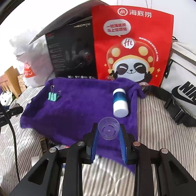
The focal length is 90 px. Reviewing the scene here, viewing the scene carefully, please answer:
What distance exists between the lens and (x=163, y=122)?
7.74 inches

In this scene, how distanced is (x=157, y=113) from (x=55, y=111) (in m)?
0.30

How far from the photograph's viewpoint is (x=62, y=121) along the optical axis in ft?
0.78

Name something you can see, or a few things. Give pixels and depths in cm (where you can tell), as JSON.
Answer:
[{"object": "clear plastic cup", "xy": [109, 130]}, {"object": "blue-and-white bottle", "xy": [120, 104], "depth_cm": 21.1}]

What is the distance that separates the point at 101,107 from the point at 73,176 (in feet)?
0.72

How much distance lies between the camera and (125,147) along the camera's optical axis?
0.07 metres

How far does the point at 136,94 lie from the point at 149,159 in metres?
0.21

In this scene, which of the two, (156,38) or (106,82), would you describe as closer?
(156,38)

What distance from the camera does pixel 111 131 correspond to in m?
0.12

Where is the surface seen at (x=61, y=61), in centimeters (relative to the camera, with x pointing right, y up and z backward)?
(-15.5, 14.9, -33.8)

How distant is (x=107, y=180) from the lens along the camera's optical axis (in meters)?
0.12

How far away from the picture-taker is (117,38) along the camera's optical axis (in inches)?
8.58

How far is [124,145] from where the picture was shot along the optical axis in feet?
0.24

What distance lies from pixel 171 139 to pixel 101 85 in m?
0.26

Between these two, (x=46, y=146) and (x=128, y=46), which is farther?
(x=128, y=46)

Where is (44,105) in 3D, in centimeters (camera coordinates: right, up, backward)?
(-19.5, -2.6, -29.3)

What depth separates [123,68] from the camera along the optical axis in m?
0.27

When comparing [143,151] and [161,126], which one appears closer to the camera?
[143,151]
